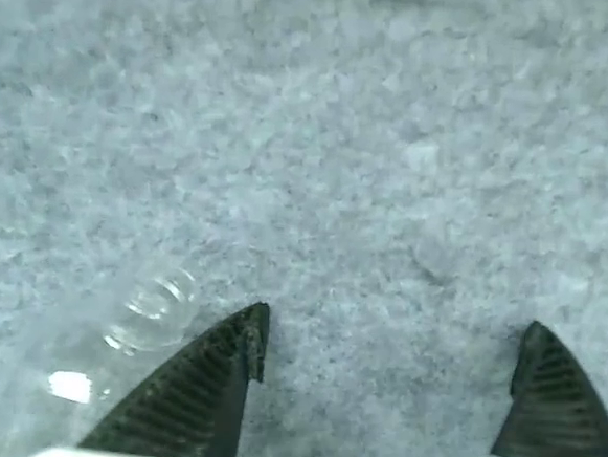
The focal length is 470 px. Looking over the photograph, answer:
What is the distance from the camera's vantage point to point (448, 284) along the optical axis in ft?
0.374

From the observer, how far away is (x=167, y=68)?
109mm

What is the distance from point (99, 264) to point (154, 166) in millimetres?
31

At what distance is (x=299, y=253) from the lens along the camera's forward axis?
0.117 meters

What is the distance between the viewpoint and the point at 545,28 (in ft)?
0.320

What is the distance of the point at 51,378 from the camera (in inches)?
5.35

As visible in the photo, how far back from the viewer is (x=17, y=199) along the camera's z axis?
0.123 m

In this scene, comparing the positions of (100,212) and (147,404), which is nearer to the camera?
(147,404)

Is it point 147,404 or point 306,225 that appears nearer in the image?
point 147,404

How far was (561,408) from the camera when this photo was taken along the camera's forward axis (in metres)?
0.087

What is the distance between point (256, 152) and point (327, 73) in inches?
0.95

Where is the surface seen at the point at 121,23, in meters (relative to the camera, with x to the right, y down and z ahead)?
(-0.041, -0.046, 0.108)

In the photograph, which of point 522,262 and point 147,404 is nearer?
point 147,404

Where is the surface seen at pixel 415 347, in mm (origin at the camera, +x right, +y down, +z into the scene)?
(28, 30, 120)

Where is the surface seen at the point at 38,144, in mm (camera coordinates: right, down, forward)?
(-66, -21, 118)

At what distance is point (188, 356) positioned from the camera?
0.099 meters

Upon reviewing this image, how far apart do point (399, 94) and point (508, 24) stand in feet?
0.084

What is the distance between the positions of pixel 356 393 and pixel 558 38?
0.096 m

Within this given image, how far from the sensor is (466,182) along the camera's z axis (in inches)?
4.23

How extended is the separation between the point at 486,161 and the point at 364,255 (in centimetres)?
3.5

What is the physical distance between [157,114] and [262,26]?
0.032 meters
